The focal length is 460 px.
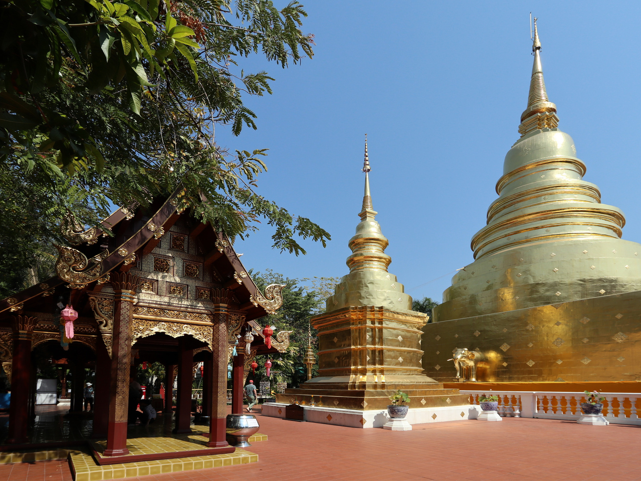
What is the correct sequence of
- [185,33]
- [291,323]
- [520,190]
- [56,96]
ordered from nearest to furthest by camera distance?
[185,33]
[56,96]
[520,190]
[291,323]

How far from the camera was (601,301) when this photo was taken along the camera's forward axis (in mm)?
17328

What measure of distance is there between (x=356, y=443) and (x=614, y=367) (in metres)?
11.4

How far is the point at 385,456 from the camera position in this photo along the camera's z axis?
8918 mm

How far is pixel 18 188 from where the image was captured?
795 cm

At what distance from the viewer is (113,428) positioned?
7.20 meters

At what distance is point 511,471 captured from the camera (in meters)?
7.43

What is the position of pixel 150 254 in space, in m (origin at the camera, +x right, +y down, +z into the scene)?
(-3.08, 0.26, 8.31)

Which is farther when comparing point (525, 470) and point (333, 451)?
point (333, 451)

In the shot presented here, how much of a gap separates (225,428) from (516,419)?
11602 mm

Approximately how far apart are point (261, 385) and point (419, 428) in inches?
683

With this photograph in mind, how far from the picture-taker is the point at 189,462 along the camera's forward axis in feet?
24.7

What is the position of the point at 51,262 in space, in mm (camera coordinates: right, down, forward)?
(-12474, 1005, 21330)

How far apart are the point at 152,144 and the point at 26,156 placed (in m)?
4.58

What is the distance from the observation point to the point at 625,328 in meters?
16.5

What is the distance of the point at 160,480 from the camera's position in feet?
22.4

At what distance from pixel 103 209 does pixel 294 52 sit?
4.36 meters

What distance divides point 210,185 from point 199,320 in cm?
271

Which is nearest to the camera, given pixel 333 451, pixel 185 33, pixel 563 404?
pixel 185 33

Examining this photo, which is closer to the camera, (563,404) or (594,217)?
(563,404)

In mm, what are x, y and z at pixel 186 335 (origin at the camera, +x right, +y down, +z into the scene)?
(-2806, 1995, 9611)

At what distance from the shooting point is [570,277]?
62.5ft

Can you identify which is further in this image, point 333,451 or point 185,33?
point 333,451
